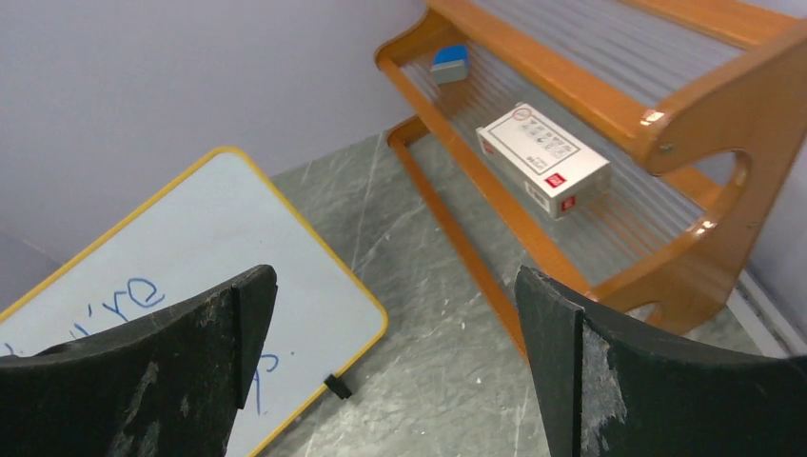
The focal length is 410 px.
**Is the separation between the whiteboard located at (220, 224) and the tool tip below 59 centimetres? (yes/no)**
yes

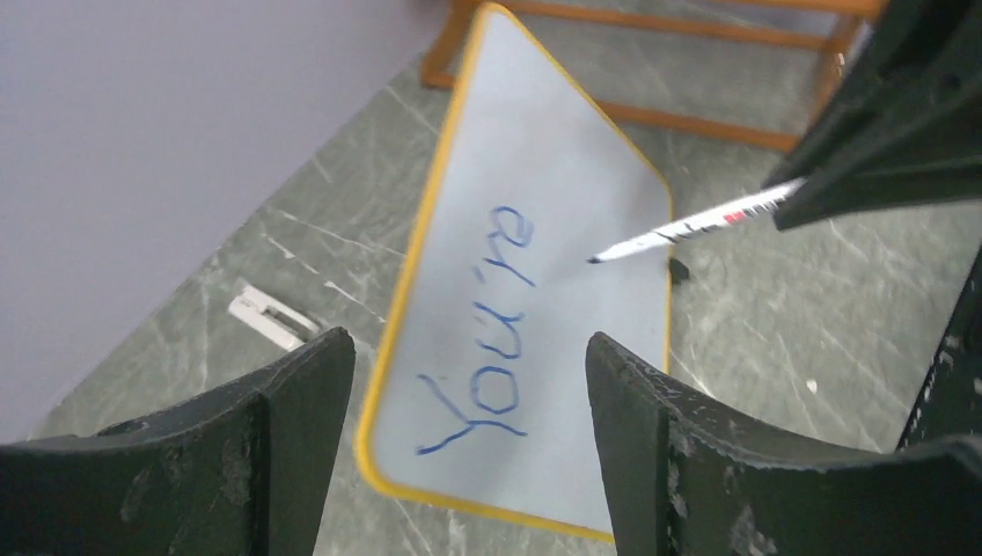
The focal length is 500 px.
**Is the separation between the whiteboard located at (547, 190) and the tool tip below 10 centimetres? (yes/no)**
no

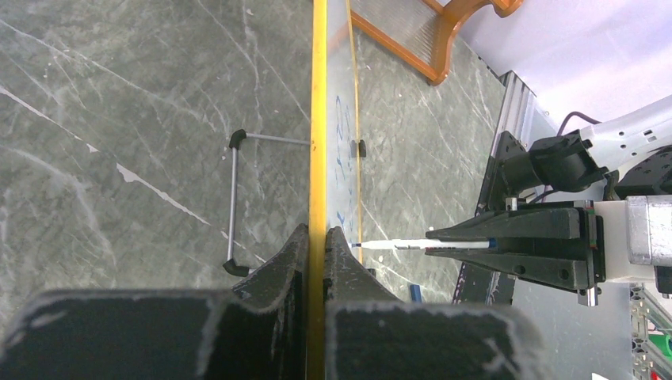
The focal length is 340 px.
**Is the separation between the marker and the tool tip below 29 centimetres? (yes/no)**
yes

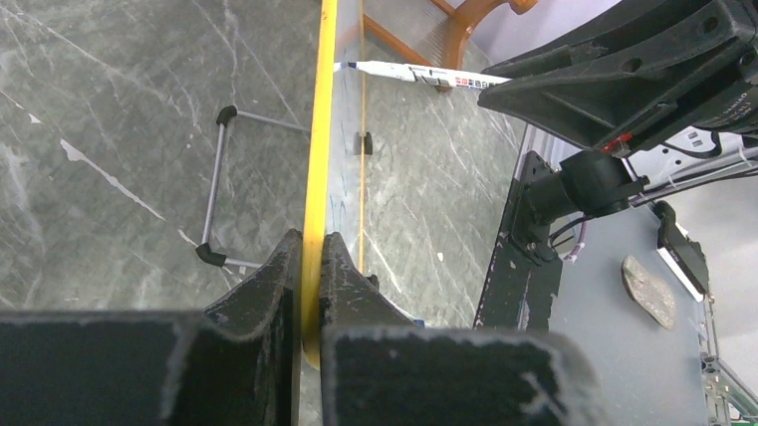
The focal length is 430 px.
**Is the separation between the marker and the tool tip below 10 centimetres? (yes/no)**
no

